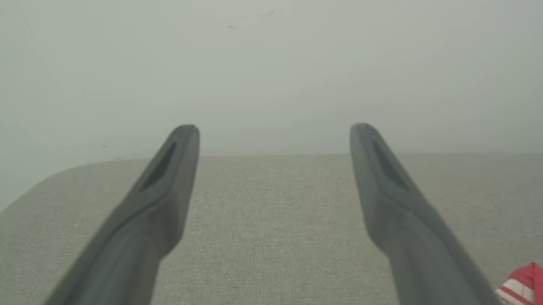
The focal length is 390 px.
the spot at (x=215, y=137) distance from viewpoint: 756 millimetres
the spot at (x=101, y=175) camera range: 540 millimetres
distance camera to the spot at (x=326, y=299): 310 millimetres
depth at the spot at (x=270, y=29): 654 millimetres
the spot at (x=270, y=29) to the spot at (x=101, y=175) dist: 357 millimetres
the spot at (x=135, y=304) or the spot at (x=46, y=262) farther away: The spot at (x=46, y=262)
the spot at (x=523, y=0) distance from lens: 601 millimetres
